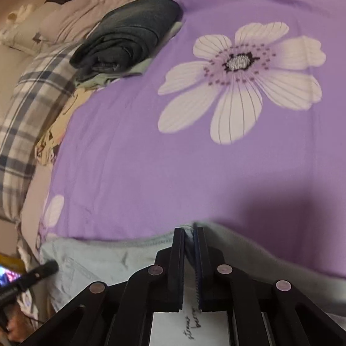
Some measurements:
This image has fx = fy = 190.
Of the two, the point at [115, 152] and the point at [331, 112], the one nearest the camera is the point at [331, 112].
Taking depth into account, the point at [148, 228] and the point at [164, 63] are twenty-eight centimetres apart.
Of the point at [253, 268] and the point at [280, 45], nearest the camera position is the point at [253, 268].
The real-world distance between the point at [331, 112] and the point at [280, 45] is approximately fourteen centimetres.
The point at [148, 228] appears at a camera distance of nineteen centimetres.
